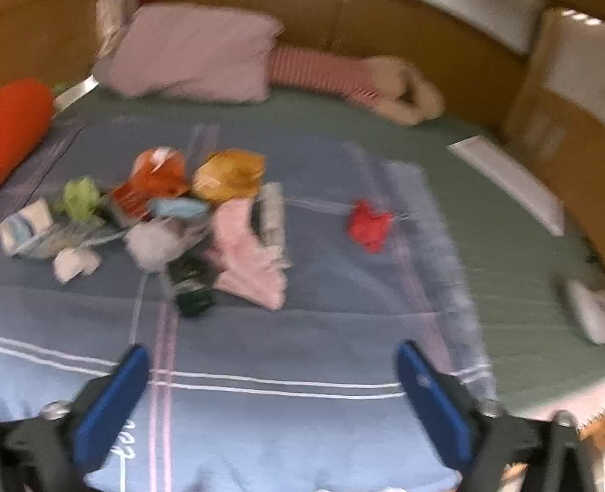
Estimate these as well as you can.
what is distance of the point at (258,373) to the camera
Give it in centimeters. Leave out the unit.
Answer:
30.0
Estimate the distance that separates the point at (412,13) and the point at (39,179). Give it in centimeters. Leave out the unit.
Answer:
151.6
Checking: how far is the point at (264,274) from my camera right now? Give it in centimeters. Leave out the unit.
Answer:
35.5
Guess how far the point at (412,13) is from the lens. Give it in centimeters. Leave out the unit.
Answer:
103.6
